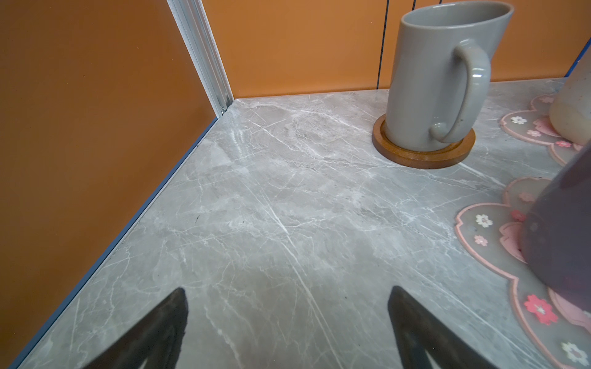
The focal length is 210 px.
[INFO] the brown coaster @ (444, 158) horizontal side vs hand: Right
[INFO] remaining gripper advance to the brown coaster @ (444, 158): 0.146 m
